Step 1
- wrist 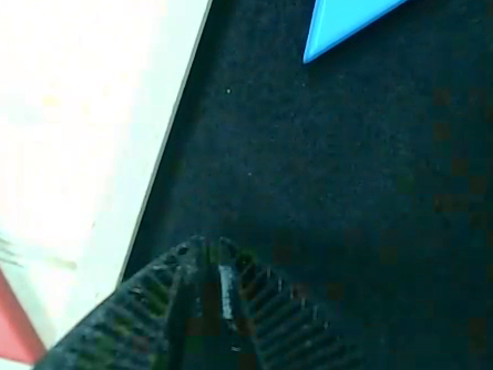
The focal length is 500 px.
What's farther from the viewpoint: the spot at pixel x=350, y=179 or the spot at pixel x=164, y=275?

spot at pixel x=350, y=179

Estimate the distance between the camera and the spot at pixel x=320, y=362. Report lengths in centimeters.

9.1

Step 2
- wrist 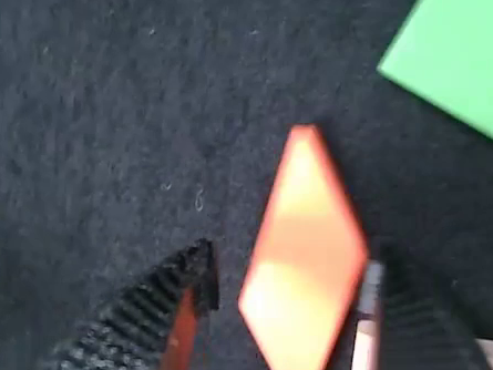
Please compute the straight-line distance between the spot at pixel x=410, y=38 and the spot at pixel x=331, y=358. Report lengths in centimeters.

8.6

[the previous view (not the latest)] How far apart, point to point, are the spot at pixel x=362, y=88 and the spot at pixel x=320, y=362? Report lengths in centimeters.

7.6

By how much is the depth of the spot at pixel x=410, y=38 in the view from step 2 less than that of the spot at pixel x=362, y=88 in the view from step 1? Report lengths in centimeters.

2.3

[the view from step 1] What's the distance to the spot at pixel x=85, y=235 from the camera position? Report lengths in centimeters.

13.2

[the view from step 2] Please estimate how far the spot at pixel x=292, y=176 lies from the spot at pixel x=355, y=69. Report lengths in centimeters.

3.0

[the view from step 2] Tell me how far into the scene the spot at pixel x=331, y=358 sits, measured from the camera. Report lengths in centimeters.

14.0

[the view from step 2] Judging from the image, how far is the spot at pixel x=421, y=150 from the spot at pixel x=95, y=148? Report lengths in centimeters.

9.1

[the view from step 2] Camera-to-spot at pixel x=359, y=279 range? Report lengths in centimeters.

13.0

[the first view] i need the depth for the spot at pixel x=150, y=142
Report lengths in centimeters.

13.2

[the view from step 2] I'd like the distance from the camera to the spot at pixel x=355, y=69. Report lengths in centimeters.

12.4

